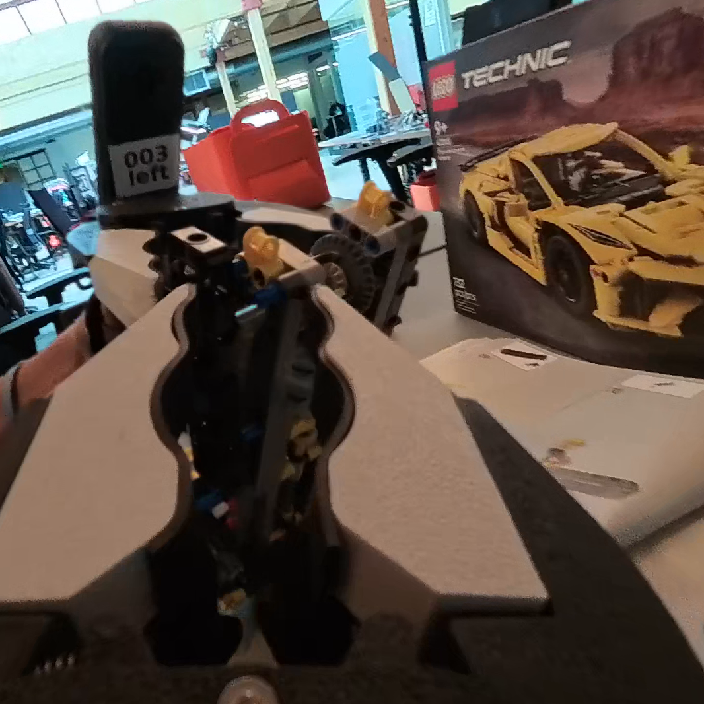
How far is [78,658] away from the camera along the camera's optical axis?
2.37 inches

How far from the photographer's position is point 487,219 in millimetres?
525

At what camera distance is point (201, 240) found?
0.15 m

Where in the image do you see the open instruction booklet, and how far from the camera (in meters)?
(619, 425), 0.365 meters

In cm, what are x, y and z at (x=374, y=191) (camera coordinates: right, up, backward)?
(0.5, 5.4, -18.1)

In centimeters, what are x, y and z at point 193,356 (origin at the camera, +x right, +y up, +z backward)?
(-4.2, -0.1, -13.3)

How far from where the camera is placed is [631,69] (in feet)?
1.18

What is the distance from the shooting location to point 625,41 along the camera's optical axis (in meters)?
0.36

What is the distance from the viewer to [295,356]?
154 millimetres

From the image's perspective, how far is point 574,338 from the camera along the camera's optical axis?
48.5 centimetres

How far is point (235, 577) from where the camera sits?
18.1 cm
